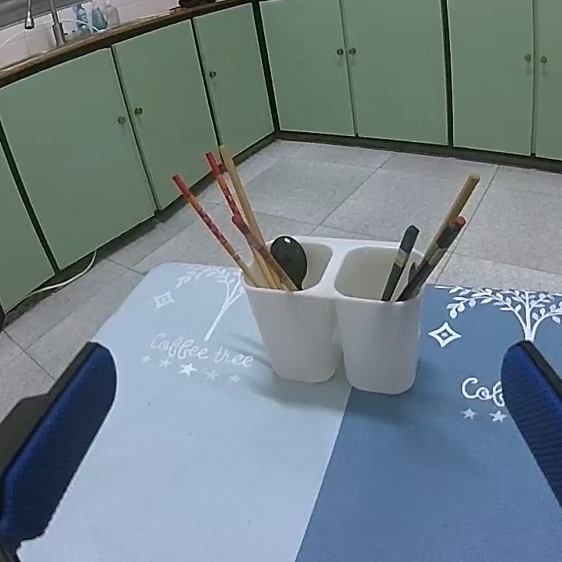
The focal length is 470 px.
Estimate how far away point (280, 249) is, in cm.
43.0
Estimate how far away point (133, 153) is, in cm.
168.0
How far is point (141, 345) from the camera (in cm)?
50.6
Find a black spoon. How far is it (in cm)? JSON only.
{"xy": [289, 253], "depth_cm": 43.0}
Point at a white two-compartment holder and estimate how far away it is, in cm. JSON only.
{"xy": [335, 319], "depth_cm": 38.1}
